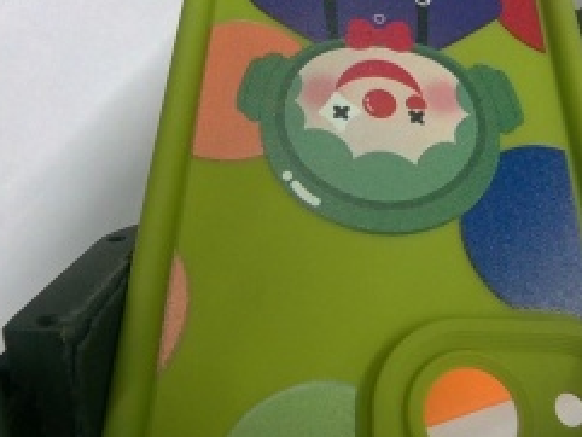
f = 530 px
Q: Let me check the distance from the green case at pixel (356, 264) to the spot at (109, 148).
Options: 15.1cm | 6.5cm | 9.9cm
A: 15.1cm
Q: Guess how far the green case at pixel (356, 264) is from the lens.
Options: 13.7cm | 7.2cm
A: 7.2cm
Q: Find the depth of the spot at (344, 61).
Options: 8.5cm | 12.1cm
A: 8.5cm
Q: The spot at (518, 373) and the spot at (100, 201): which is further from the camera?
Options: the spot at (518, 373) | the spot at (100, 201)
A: the spot at (100, 201)
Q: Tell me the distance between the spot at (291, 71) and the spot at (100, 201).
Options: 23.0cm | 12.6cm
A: 12.6cm
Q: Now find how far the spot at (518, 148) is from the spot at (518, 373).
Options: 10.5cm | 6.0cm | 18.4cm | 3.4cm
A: 3.4cm
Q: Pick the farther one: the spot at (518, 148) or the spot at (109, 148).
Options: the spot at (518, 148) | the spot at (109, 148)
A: the spot at (109, 148)
